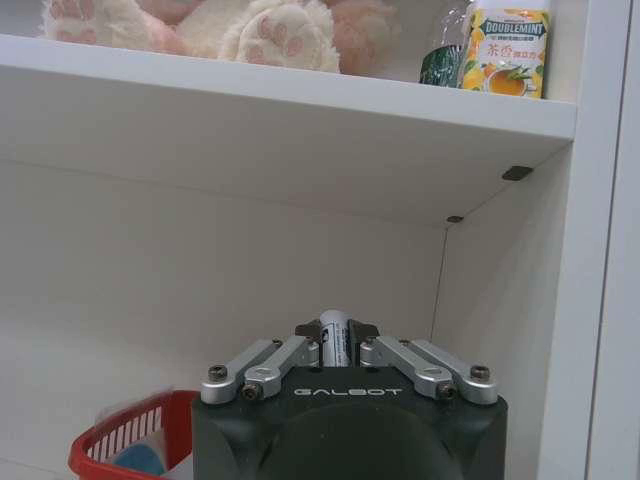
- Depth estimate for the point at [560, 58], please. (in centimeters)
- Depth: 20.2 cm.
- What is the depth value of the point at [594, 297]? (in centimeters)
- About 16.6 cm.
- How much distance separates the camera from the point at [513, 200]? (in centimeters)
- I'd say 23.6 cm.
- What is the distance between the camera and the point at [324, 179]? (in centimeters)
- Roughly 30.8 cm from the viewpoint.
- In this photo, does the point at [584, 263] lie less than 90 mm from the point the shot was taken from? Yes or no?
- No
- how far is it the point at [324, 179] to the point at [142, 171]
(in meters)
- It comes to 0.198 m.
